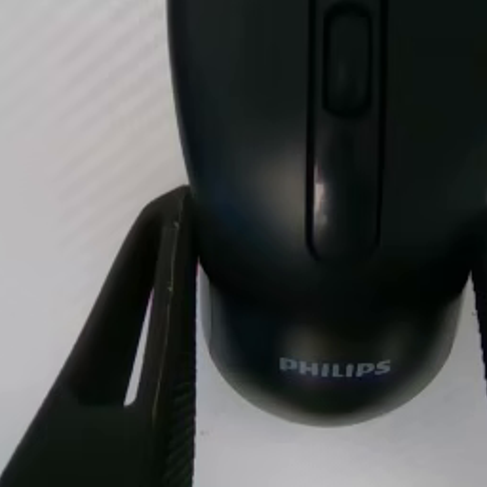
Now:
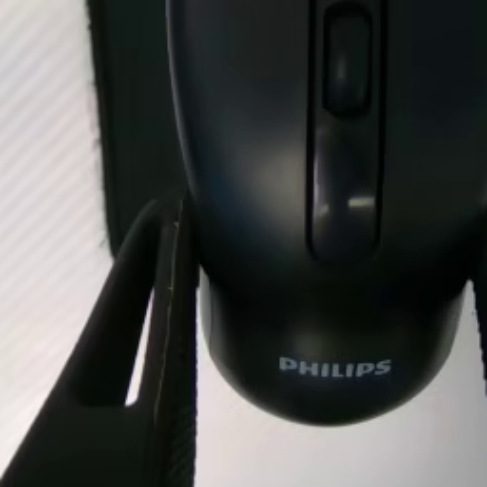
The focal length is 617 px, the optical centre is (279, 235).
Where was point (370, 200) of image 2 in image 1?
moved
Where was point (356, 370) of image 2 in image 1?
on the gripper
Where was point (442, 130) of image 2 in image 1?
on the gripper
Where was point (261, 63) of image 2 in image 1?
moved
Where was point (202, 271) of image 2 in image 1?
on the gripper
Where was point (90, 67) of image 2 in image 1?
out of view
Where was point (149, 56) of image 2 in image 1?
out of view
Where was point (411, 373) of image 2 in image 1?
on the gripper
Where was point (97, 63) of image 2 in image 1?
out of view
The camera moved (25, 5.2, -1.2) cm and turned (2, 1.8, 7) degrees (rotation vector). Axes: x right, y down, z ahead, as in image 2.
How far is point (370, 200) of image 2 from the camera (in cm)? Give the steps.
In image 1: it moved, so can't triangulate
Estimated depth ≈ 9.8 cm
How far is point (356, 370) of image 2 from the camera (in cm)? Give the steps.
In image 1: it moves with the camera, so can't triangulate
Estimated depth ≈ 10.9 cm
